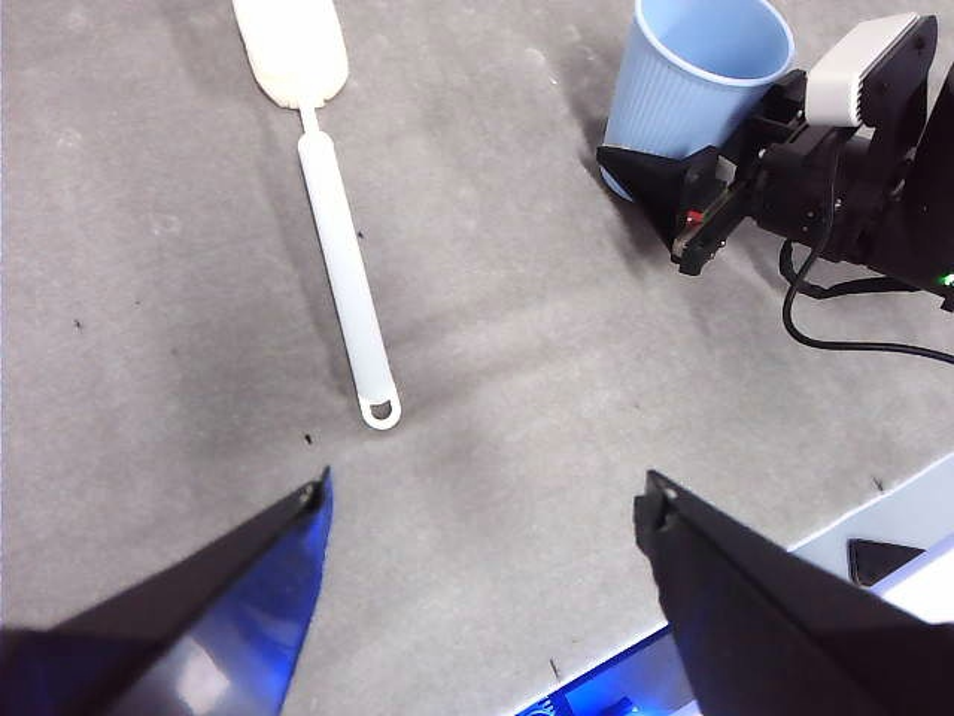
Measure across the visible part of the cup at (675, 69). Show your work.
Actual size ≈ 7.7 cm
Edges: (623, 58), (766, 90)
Size in the image = sqrt((766 - 623)^2 + (90 - 58)^2) = 147 px
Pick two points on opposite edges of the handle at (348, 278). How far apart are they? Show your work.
Actual size ≈ 17.0 cm
Edges: (311, 131), (386, 429)
Size in the image = sqrt((386 - 311)^2 + (429 - 131)^2) = 307 px
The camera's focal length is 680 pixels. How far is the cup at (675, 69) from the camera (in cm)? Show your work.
Depth = focal length * actual size / size in the image = 680 * 7.7 / 147 = 35.6 cm
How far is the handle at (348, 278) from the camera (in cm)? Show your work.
Depth = focal length * actual size / size in the image = 680 * 17.0 / 307 = 37.7 cm
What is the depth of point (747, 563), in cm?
9.3
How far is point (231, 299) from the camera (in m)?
0.351
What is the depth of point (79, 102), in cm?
37.8
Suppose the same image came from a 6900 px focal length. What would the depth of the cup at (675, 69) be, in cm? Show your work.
Depth = focal length * actual size / size in the image = 6900 * 7.7 / 147 = 361.4 cm
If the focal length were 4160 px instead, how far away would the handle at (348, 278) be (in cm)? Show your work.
Depth = focal length * actual size / size in the image = 4160 * 17.0 / 307 = 230.4 cm
